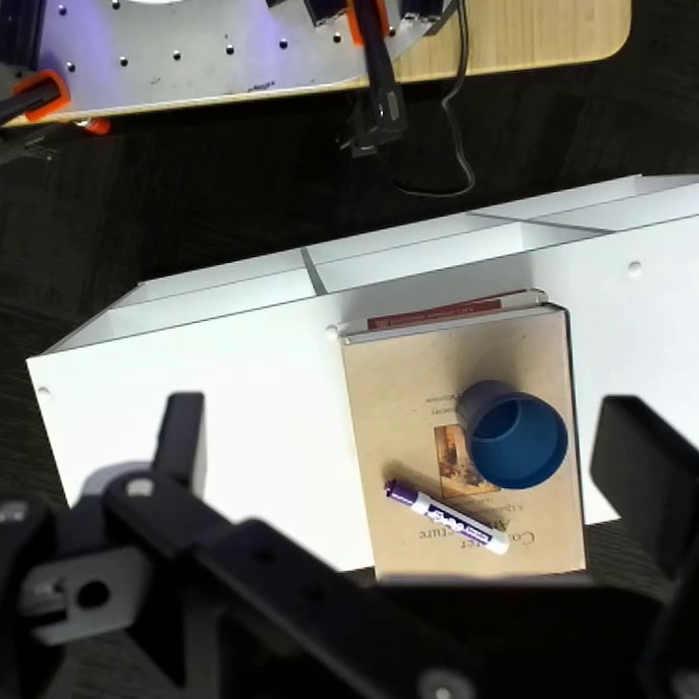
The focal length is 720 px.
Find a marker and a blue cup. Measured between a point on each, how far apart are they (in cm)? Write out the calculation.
Marker: pixel (479, 533), depth ≈ 63.8 cm
Blue cup: pixel (514, 424), depth ≈ 62.7 cm
Offset across the image ≈ 10.0 cm
Depth offset = 63.8 - 62.7 = 1.1 cm
Straight-line distance = √(offset across the image² + depth offset²) = √(10.0² + 1.1²) = 10.1 cm
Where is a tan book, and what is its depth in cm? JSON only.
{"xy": [409, 370], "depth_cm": 62.6}
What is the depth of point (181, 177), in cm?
128.7
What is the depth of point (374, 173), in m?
1.285
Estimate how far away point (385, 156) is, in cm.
127.8
